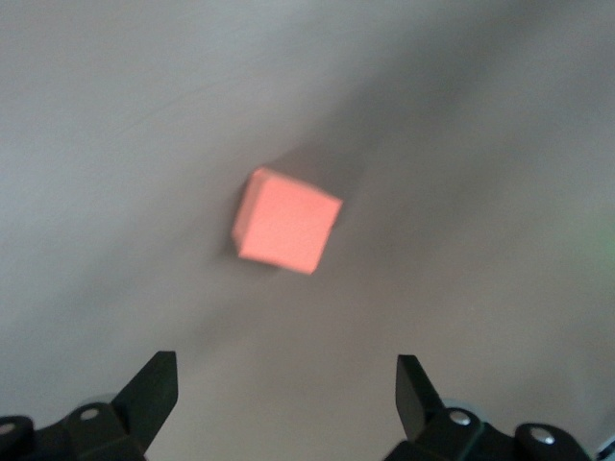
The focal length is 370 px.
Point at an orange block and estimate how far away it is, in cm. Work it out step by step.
Pixel: (286, 216)
Opposite edges: (269, 262), (299, 181)
Apparent span = sqrt((299 - 269)**2 + (262 - 181)**2) = 86 px
Actual span ~ 6.2 cm
Depth = focal length * actual span / apparent span = 370 * 6.2 / 86 = 26.7 cm
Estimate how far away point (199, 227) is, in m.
0.31
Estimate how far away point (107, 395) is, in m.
0.33
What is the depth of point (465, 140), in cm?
36.1
